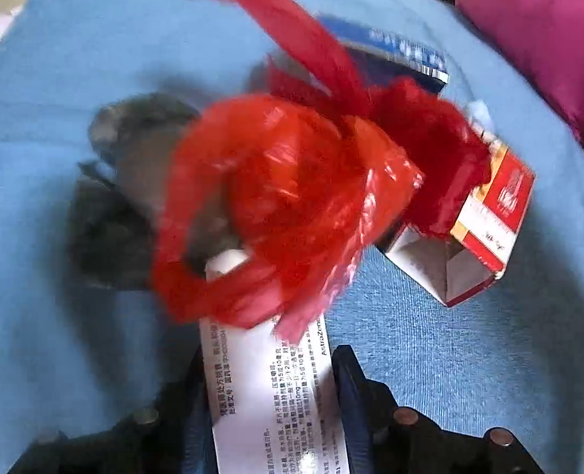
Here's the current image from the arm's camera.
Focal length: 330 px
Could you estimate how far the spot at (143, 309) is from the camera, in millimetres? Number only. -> 125
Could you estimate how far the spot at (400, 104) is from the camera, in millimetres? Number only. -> 118
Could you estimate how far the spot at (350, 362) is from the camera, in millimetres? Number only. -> 106
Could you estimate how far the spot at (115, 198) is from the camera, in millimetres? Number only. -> 145
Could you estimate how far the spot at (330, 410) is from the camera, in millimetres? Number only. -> 104
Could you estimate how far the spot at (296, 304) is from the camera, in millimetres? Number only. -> 76
